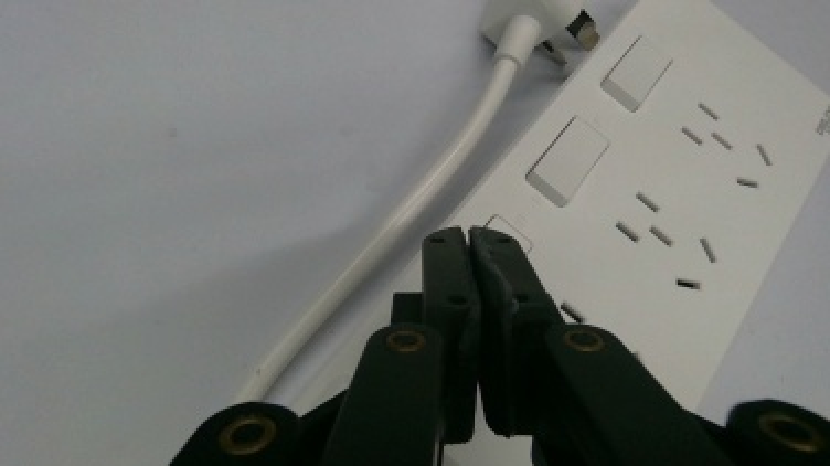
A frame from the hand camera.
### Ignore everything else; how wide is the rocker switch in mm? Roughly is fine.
14 millimeters

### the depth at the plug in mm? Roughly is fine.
157 millimeters

